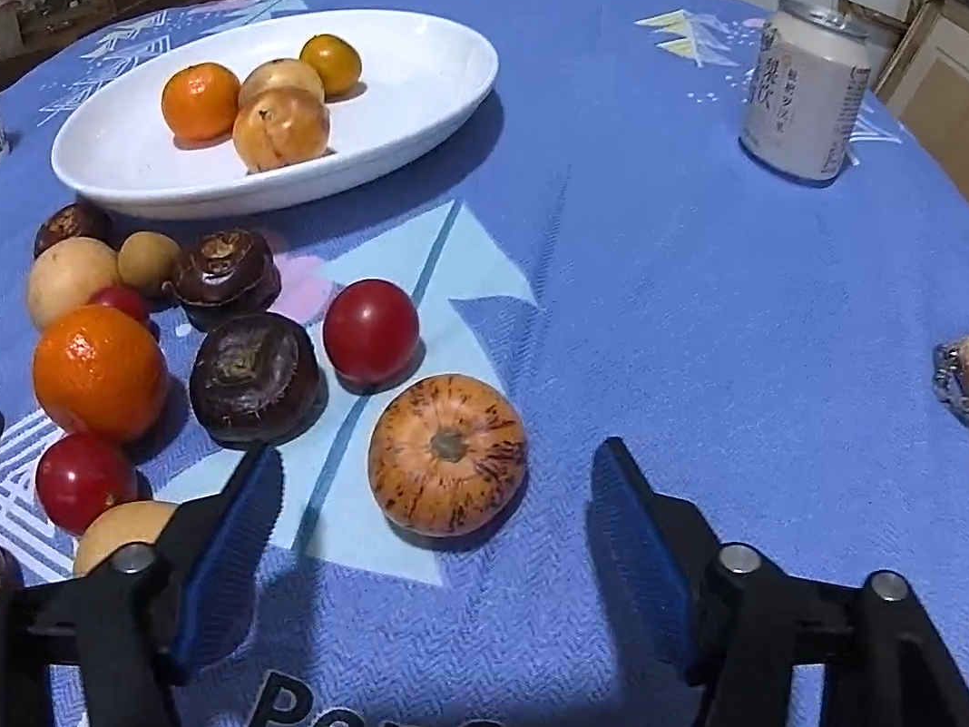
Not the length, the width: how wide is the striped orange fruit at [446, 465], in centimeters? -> 3.8 cm
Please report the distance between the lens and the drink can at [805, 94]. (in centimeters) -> 22.1 cm
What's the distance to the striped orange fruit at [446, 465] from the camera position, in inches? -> 4.9 in
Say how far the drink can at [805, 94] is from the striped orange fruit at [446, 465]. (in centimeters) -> 24.8 cm
